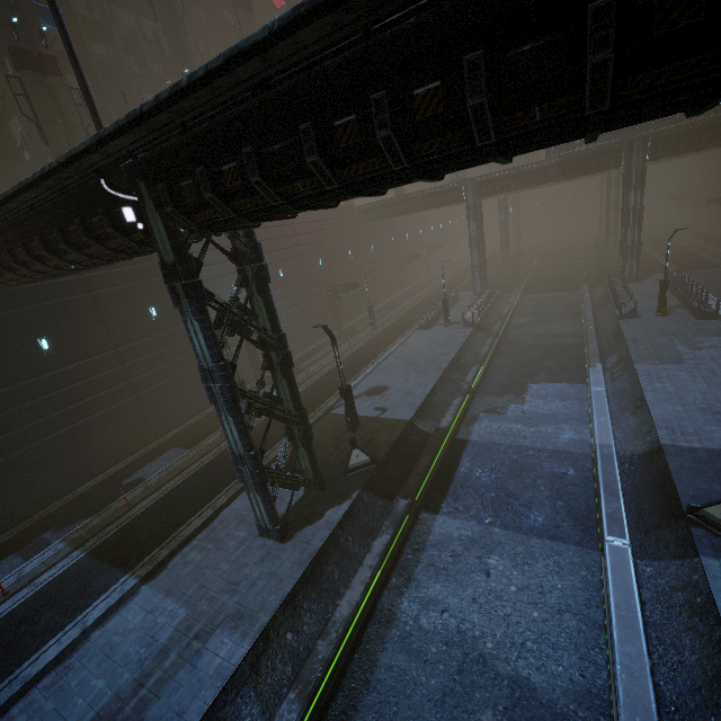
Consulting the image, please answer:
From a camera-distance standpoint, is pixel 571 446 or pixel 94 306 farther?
pixel 94 306

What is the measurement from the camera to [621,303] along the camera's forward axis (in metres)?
25.3

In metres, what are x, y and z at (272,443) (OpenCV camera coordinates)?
(-4.64, 4.34, 18.91)

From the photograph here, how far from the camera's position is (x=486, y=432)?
59.2 feet

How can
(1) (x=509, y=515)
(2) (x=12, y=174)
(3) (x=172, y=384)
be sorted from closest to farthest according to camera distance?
(1) (x=509, y=515), (3) (x=172, y=384), (2) (x=12, y=174)

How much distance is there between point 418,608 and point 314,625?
3039 mm

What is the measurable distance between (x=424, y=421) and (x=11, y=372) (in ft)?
64.3

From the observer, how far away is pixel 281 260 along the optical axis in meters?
31.3

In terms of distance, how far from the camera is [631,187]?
30.9 metres

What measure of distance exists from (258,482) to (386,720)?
21.8 feet

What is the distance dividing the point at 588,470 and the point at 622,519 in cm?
338

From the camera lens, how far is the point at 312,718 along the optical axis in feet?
27.6

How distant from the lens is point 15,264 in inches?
500

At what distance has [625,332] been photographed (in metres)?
23.4

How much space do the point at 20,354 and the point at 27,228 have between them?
8573mm

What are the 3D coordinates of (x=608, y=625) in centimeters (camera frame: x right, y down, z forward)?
(621, 663, 901)

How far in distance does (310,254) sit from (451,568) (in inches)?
1181

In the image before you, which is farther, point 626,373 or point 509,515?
point 626,373

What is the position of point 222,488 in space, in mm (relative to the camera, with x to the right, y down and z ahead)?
(-6143, 5692, 16047)

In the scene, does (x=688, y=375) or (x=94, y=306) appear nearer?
(x=688, y=375)

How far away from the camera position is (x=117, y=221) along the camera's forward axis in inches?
364

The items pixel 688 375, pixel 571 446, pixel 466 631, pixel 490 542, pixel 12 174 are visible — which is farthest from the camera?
pixel 12 174

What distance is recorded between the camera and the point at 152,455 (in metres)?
20.2
